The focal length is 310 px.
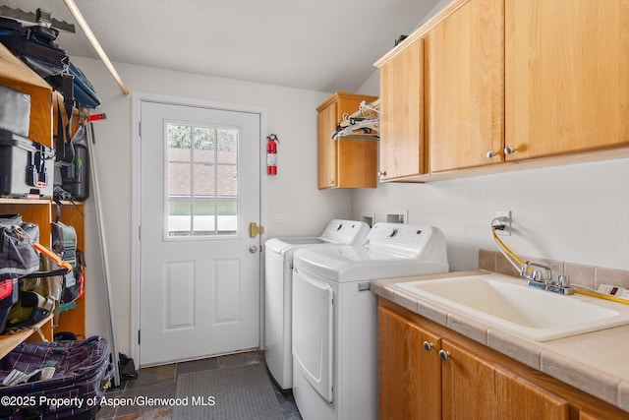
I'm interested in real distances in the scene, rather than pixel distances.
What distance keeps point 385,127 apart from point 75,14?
5.21 ft

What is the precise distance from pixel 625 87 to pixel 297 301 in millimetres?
1656

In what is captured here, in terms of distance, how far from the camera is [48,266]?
4.60ft

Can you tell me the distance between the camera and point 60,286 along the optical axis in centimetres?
146

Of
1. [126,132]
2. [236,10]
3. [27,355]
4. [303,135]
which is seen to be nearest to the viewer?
[27,355]

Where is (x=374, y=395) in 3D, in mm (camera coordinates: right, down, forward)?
(286, 880, 1484)

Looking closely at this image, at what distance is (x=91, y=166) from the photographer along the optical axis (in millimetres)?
2203

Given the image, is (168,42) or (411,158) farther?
(168,42)

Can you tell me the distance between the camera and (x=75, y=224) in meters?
2.23

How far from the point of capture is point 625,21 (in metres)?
0.83

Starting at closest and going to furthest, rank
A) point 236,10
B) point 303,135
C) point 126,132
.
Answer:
point 236,10
point 126,132
point 303,135

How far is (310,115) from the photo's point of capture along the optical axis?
2.93m

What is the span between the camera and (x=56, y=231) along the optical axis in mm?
1736

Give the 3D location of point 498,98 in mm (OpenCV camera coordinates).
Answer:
(689, -415, 1172)

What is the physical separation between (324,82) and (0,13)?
206 centimetres

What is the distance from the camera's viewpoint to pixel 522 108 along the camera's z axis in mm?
1087

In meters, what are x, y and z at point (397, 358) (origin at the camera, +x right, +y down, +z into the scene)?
(0.34, 0.61, 1.28)

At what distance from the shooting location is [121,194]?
238 centimetres

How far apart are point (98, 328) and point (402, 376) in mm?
2222

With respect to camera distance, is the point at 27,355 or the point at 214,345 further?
the point at 214,345

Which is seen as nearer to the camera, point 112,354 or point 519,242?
point 519,242

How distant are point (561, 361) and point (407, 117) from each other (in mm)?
1268

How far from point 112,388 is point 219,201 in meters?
1.50
